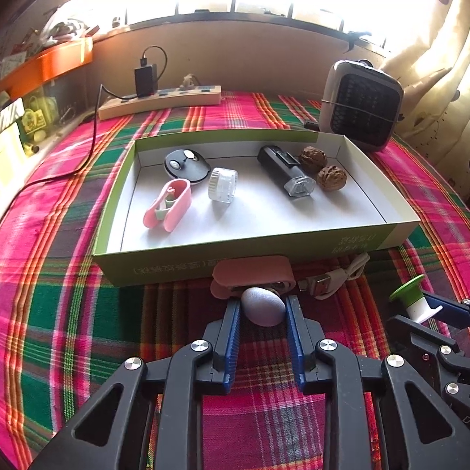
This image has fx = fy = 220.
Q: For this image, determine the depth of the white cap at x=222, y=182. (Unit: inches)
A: 6.4 inches.
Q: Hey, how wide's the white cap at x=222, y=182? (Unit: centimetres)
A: 2.1 centimetres.
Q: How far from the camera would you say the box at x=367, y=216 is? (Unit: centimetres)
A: 19.9 centimetres.
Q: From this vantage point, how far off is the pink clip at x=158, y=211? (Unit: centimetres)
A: 15.0 centimetres.
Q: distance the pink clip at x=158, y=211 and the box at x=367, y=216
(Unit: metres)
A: 0.185 metres.
